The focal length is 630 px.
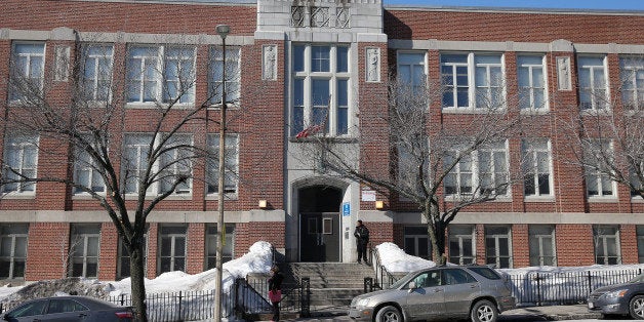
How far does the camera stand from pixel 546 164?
2734 cm

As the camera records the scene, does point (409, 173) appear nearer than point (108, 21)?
Yes

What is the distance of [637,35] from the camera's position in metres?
28.9

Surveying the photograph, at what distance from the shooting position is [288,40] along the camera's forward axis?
86.5ft

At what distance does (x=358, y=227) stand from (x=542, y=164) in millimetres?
8778

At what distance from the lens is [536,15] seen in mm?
28484

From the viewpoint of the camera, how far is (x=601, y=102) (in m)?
25.2

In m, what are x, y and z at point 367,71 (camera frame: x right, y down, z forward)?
(1.89, -3.72, 26.28)

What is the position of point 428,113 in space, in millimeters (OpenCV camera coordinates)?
(3577, -1607, 21391)

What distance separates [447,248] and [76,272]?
1510 cm

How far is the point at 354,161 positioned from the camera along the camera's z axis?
2353 centimetres

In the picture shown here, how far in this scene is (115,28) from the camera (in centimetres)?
2662

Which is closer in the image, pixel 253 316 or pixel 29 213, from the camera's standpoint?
pixel 253 316

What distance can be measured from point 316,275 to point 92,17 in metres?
14.2

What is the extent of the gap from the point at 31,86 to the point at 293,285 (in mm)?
10355

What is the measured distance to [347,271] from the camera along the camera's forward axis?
23.8 meters

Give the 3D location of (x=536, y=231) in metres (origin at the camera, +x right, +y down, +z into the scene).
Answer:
(9.20, 3.01, 27.17)

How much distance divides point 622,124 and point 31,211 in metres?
22.5

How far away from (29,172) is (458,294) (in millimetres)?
17625

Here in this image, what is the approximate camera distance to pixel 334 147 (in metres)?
24.9
